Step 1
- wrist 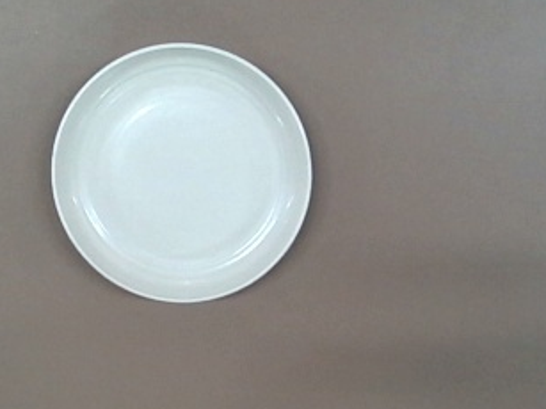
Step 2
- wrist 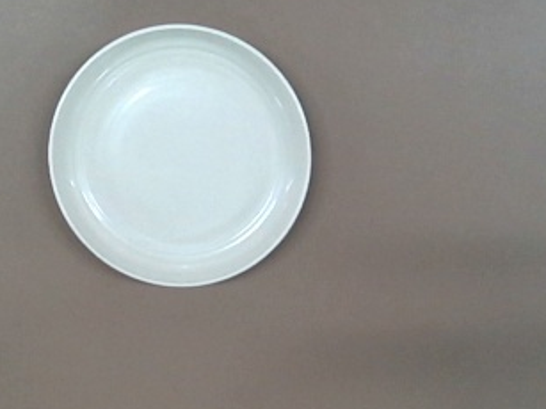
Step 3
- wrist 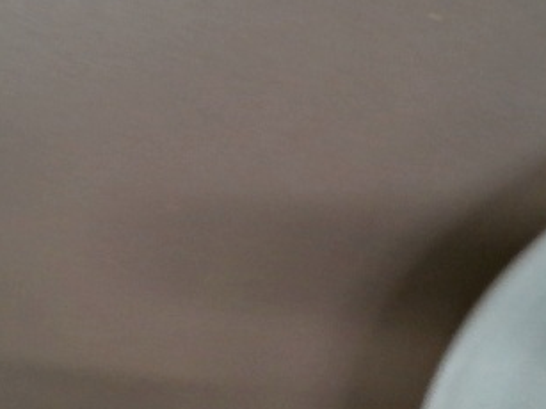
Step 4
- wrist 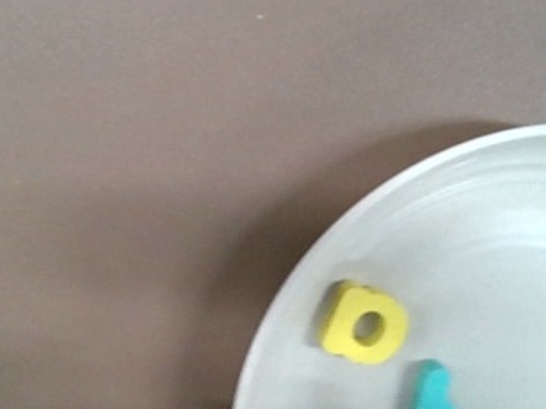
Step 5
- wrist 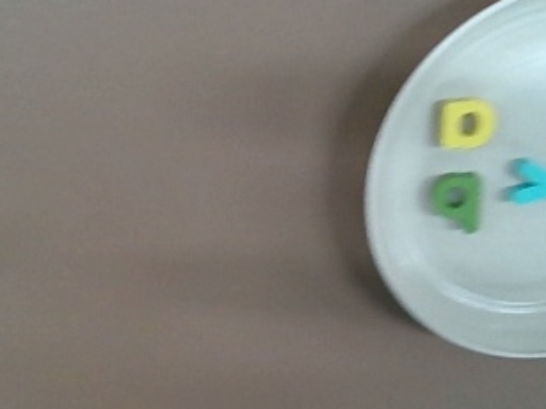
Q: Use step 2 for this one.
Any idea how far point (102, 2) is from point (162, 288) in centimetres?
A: I get 22.8 cm.
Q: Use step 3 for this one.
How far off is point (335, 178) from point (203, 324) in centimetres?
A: 5.8 cm or so.
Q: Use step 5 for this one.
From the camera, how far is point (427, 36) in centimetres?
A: Roughly 34.5 cm.
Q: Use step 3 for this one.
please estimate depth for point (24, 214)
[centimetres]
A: 19.8 cm or so.
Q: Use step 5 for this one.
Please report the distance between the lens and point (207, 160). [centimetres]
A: About 36.0 cm.
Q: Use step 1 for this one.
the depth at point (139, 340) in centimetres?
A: Around 56.6 cm.
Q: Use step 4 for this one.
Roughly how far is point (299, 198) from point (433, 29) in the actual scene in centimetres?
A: Straight line: 6.6 cm.
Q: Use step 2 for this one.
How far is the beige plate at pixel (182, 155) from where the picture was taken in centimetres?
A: 54.1 cm from the camera.
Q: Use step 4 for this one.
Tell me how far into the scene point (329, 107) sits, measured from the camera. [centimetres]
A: I'd say 21.9 cm.
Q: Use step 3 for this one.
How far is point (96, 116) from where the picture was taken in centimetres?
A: I'd estimate 19.4 cm.
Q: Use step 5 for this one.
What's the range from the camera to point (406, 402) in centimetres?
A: Approximately 41.9 cm.
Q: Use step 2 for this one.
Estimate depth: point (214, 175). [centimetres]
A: I'd estimate 54.6 cm.
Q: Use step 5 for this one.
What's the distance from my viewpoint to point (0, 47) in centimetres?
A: Depth: 33.4 cm.
